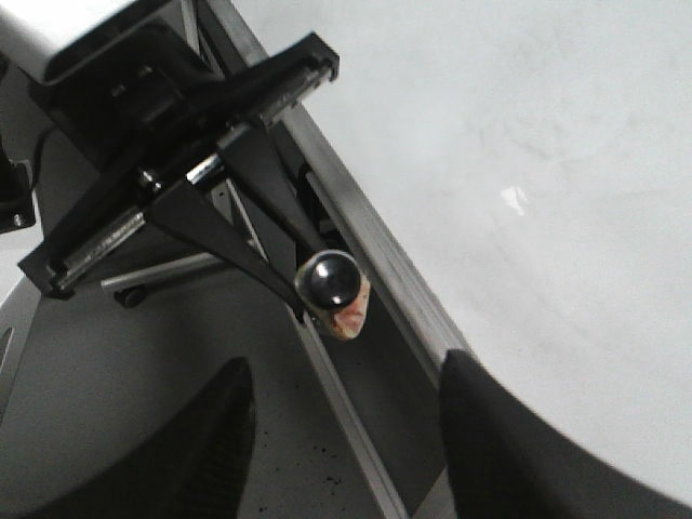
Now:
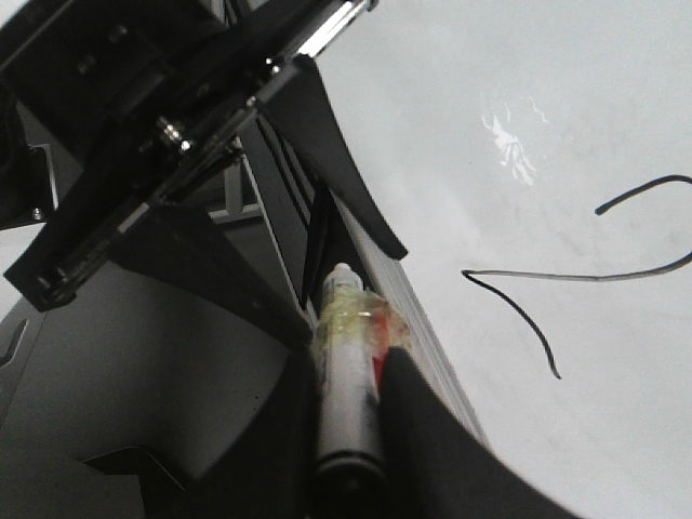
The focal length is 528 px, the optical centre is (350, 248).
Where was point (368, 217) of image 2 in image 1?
moved
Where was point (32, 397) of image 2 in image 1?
[35, 460]
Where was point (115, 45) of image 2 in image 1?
moved
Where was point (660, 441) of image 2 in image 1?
[650, 319]
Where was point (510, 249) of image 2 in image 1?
[479, 169]
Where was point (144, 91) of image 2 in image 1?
moved
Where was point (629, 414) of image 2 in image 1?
[616, 299]
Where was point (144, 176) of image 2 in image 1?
moved
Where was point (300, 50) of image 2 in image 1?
moved
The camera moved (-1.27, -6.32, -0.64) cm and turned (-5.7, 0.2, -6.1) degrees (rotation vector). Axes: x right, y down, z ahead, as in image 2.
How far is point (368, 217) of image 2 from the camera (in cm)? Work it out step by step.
Same point in image 1: it moved, so can't triangulate
Estimated depth ≈ 18.2 cm
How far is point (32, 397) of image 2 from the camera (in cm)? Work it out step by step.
Same point in image 1: (35, 460)
Lens distortion: small
Without the rotation = (35, 460) rotated by (5.7, -0.2, 6.1) degrees = (25, 368)
Shift in y = 368 - 397 = -29 px
Pixels from centre = 368 - 248 = 120 px
Depth = (focal length * move down - pixels from centre * move ahead) / shift = (528 * (-6.32) - 120 * (-0.64)) / (-29) = (-3336.96 - (-76.8)) / (-29) = -3260.16 / (-29) = 112.4 cm
